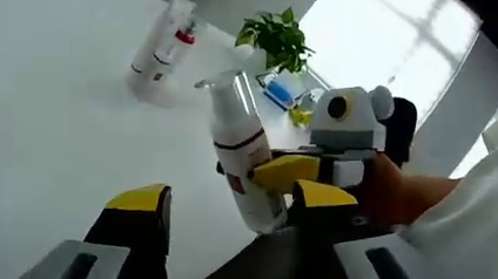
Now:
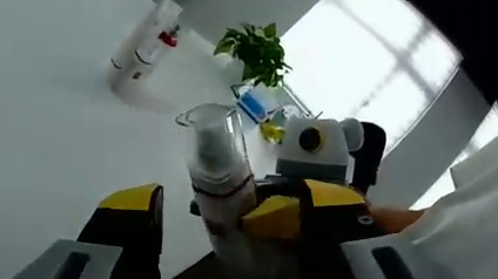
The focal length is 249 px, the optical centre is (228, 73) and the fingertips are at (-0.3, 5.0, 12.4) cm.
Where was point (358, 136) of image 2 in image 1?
[387, 104]
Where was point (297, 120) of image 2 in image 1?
[324, 96]
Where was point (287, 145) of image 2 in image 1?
[316, 119]
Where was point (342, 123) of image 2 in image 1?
[369, 93]
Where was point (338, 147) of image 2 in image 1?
[365, 113]
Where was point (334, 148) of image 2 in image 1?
[360, 114]
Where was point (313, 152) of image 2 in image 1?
[339, 120]
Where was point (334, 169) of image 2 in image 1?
[360, 136]
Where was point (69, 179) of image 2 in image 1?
[97, 187]
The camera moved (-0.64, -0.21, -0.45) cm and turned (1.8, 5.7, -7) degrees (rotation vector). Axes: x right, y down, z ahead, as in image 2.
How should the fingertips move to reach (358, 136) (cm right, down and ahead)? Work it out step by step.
Match in image 1: (387, 104)
Lens distortion: too large to triangulate
Depth ≈ 22.8 cm
Right of the camera ≈ 13.6 cm
Down from the camera ≈ 6.6 cm
Offset = (right, down, depth) - fingertips = (13.6, 6.6, 22.8) - (-0.3, 5.0, 12.4) = (13.9, 1.6, 10.4) cm
Would closing now pinch that exact spot? no
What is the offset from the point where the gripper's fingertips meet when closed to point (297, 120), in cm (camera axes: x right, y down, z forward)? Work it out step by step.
Match in image 1: (324, 96)
Lens distortion: small
Corrected for the turn = (324, 96) rotated by (-1.8, -5.7, 7) degrees = (293, 113)
Shift in y = 113 - 120 = -7 px, too small to triangulate
Depth ≈ 24.6 cm
Right of the camera ≈ 7.1 cm
Down from the camera ≈ 4.9 cm
Offset = (right, down, depth) - fingertips = (7.1, 4.9, 24.6) - (-0.3, 5.0, 12.4) = (7.4, -0.1, 12.2) cm
Would closing now pinch that exact spot? no
